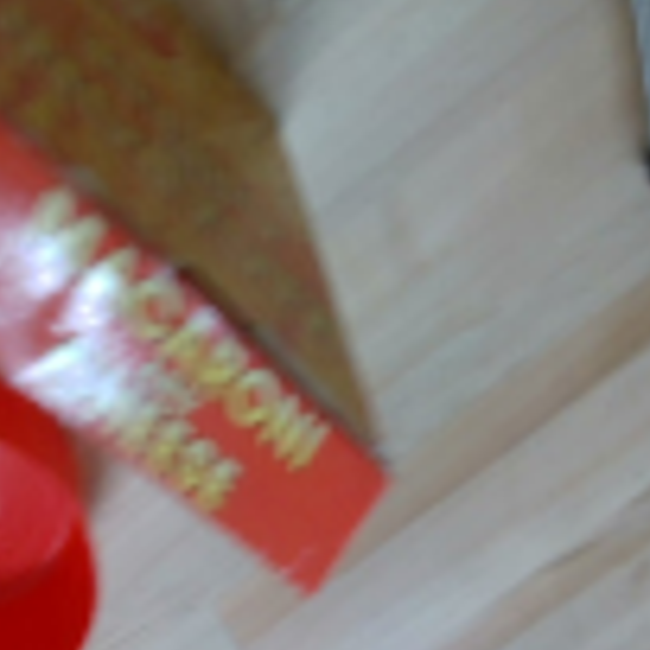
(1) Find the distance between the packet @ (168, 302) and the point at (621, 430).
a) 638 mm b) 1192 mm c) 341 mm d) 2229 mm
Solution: c
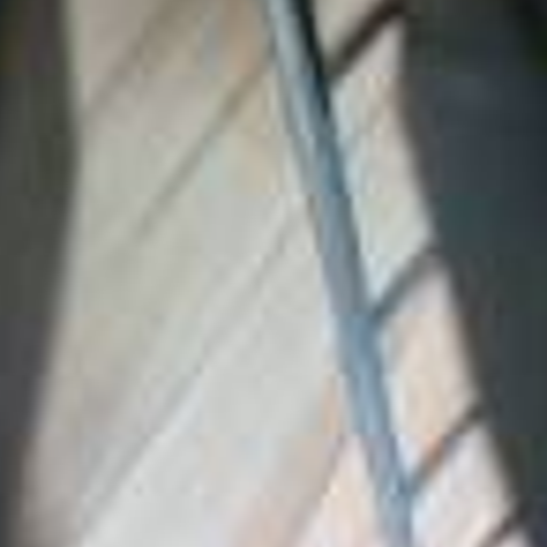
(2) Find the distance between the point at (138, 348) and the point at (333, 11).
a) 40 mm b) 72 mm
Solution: b
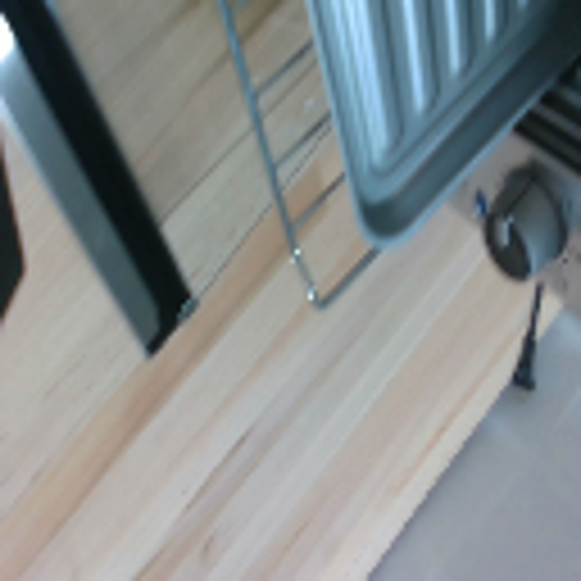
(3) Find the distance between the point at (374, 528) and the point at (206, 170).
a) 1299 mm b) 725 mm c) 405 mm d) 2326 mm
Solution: c
